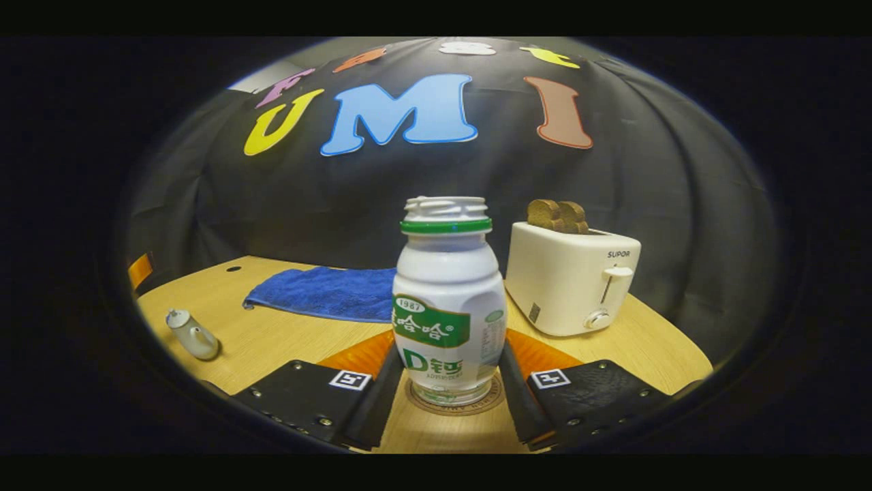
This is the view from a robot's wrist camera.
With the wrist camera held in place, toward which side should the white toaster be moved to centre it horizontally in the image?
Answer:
Left
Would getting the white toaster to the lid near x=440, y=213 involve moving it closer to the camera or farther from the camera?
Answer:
Closer
